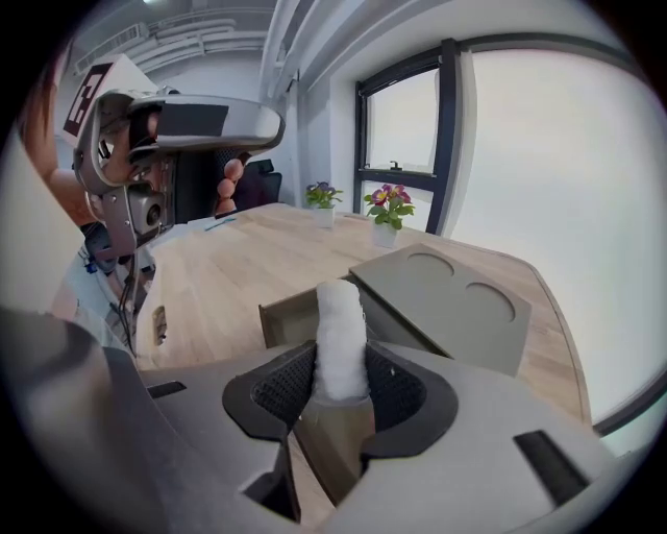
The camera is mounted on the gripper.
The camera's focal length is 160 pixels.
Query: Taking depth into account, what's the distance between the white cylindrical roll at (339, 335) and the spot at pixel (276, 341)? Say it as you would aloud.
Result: Twelve centimetres.
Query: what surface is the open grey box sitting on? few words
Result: A light wooden table
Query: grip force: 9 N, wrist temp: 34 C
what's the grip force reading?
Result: The grip force is 9 N.
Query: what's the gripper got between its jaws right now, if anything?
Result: It's holding a white, roughly cylindrical roll.
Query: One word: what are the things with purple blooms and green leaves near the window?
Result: Flowers
